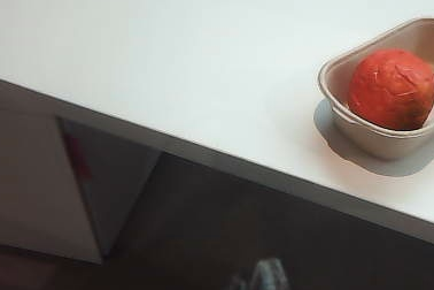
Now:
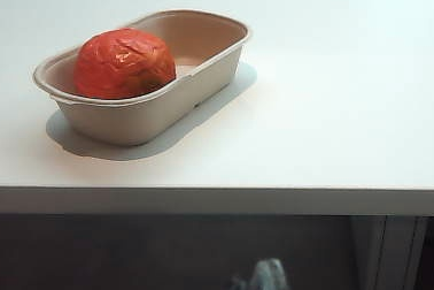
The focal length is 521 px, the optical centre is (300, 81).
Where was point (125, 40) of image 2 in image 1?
[403, 69]
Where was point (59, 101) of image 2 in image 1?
[339, 115]
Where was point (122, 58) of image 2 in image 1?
[397, 86]
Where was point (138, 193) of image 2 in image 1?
[389, 212]
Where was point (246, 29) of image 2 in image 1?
out of view
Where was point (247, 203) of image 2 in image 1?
out of view
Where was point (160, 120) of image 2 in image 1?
[415, 146]
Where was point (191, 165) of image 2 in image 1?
out of view
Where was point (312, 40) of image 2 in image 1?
out of view
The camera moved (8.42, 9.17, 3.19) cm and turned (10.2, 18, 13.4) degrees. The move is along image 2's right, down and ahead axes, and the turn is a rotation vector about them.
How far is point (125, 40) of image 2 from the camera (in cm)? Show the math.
Same point in image 1: (403, 69)
Lens distortion: small
With the camera's turn undone = (403, 69) rotated by (-10.2, -18, -13.4) degrees = (244, 158)
Disparity in x = 244 - 125 = 119 px
Pixels from centre = 244 - 300 = -56 px
Depth = (focal length × move right - pixels from centre × move ahead) / disparity = (521 × 8.42 - (-56) × 3.19) / 119 = (4386.82 - (-178.64)) / 119 = 4565.46 / 119 = 38.4 cm
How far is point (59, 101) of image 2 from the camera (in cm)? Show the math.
Same point in image 1: (339, 115)
Lens distortion: small
With the camera's turn undone = (339, 115) rotated by (-10.2, -18, -13.4) degrees = (191, 221)
Disparity in x = 191 - 59 = 132 px
Pixels from centre = 191 - 300 = -109 px
Depth = (focal length × move right - pixels from centre × move ahead) / disparity = (521 × 8.42 - (-109) × 3.19) / 132 = (4386.82 - (-347.71)) / 132 = 4734.53 / 132 = 35.9 cm
